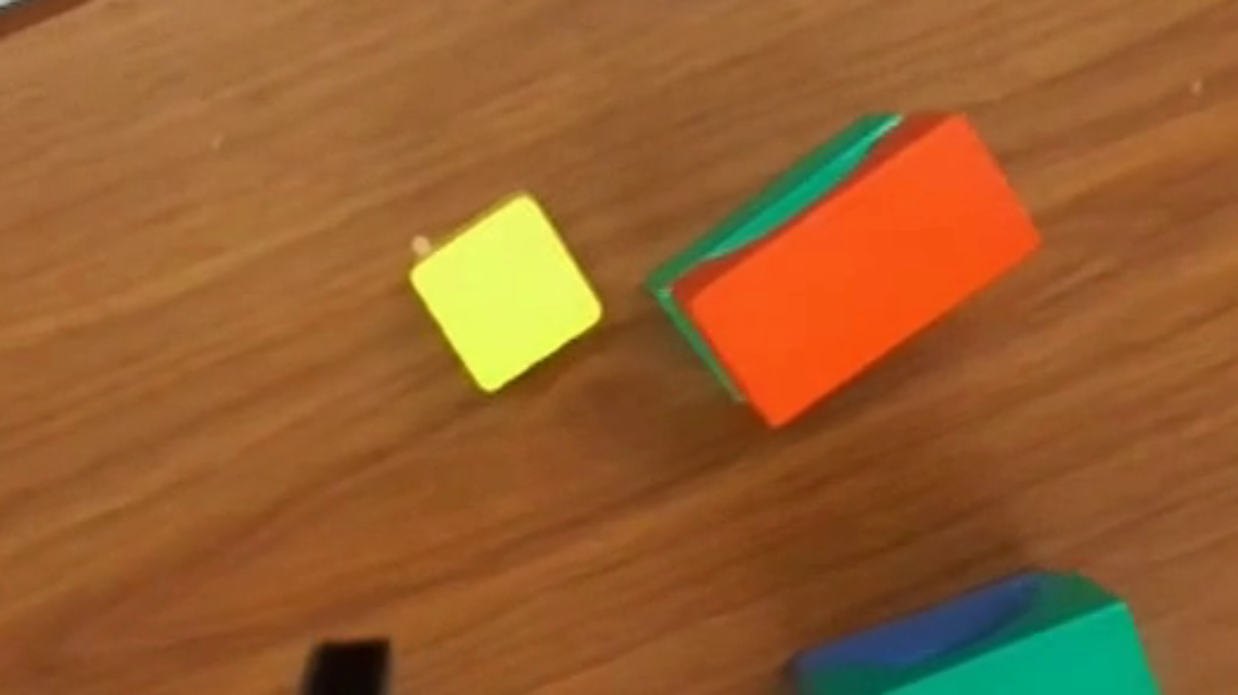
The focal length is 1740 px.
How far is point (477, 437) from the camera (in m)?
0.382
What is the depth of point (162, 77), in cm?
35.6
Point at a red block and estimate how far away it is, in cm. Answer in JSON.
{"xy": [862, 269], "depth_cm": 32.4}
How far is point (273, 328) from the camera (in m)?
0.371
